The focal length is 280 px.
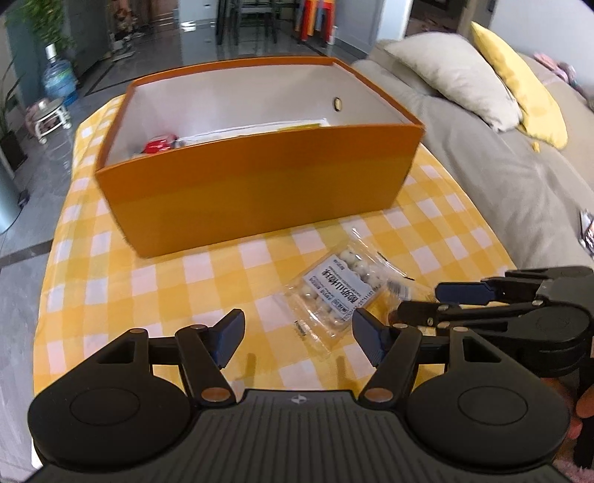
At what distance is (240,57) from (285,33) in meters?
1.214

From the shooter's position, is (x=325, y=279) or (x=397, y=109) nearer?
(x=325, y=279)

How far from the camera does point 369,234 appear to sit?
0.297m

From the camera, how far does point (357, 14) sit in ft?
6.009

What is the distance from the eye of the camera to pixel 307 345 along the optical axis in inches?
8.75

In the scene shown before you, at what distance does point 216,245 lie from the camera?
271 millimetres

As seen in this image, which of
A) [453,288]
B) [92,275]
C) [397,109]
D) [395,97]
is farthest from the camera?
[395,97]

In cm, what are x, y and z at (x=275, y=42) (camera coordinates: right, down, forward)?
(-23.6, -210.3, 225.2)

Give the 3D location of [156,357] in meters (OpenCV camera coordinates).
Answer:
(-0.051, 0.039, 0.085)

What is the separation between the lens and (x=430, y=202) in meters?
0.339

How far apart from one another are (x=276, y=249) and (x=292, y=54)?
2.430 metres

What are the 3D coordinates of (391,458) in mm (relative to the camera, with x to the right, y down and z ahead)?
(18, 40, 40)

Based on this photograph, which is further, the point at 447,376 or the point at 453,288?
the point at 453,288

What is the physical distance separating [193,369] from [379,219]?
0.918ft

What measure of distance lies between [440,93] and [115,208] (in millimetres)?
836

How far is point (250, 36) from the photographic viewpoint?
2.414 metres

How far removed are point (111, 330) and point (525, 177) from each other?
0.740m

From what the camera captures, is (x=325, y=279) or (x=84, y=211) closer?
(x=325, y=279)

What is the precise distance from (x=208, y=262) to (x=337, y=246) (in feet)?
0.422

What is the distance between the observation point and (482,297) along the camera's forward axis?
181mm

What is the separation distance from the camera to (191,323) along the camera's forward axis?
222 mm

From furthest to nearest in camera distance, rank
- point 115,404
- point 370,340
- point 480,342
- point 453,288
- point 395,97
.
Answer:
point 395,97 → point 453,288 → point 370,340 → point 480,342 → point 115,404

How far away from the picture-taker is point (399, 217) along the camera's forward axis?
1.042 ft
